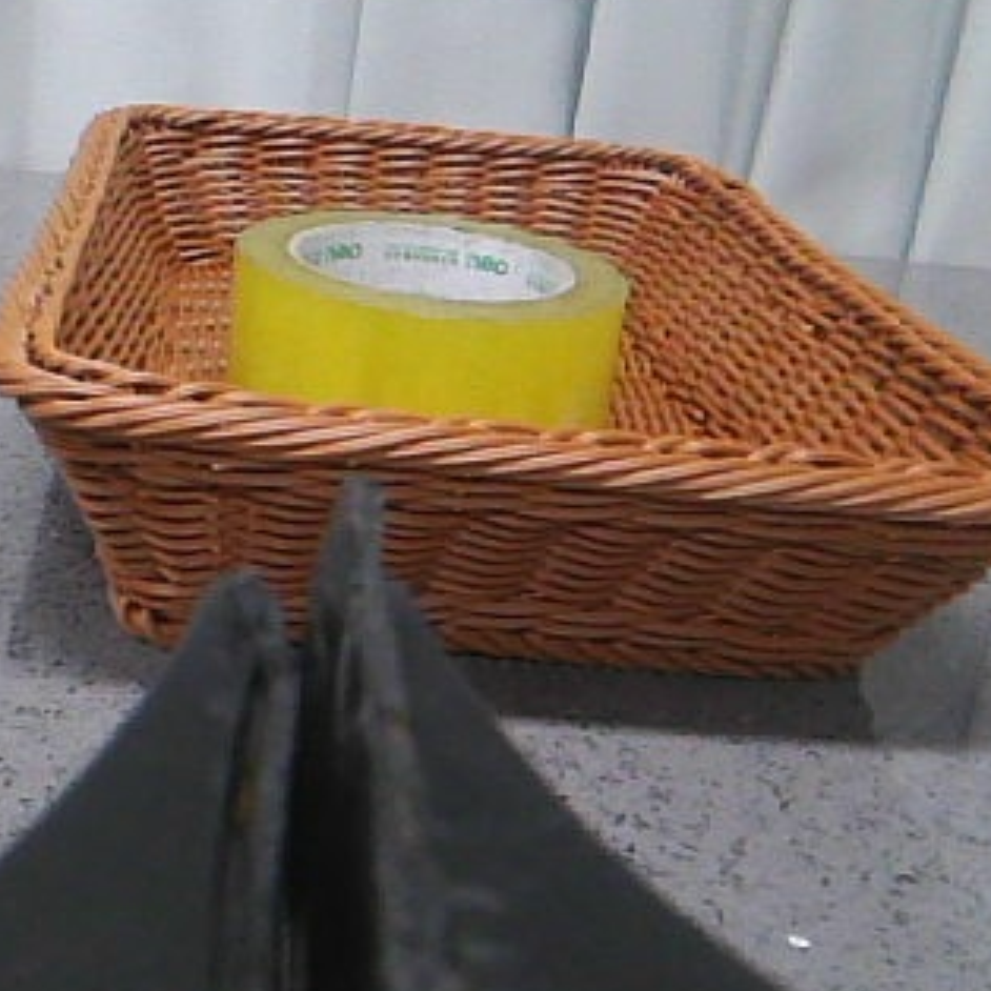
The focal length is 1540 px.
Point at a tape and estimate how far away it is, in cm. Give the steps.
Position in the image: (427, 314)
Opposite edges: (234, 292), (616, 336)
Size in the image = sqrt((616 - 234)^2 + (336 - 292)^2) = 385 px
True size ≈ 10.3 cm
Distance = focal length * true size / size in the image = 1540 * 10.3 / 385 = 41.2 cm
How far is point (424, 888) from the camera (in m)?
0.070
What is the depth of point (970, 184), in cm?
81.2
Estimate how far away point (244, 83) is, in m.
0.776
